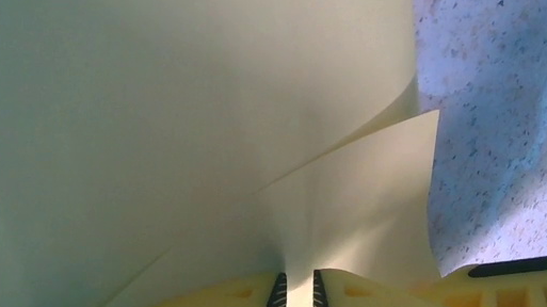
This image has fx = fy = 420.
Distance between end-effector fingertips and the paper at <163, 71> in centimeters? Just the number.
5.8
